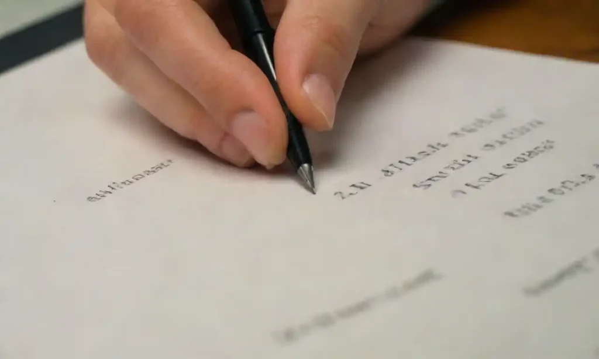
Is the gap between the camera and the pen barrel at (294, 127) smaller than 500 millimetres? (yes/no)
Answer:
Yes.
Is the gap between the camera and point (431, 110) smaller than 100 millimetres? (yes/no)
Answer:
No.
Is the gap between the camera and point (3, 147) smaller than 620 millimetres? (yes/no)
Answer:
Yes.
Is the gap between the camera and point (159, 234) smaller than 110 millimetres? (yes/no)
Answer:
No.
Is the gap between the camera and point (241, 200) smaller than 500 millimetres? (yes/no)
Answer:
Yes.
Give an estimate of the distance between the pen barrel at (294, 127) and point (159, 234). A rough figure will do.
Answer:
4 centimetres.
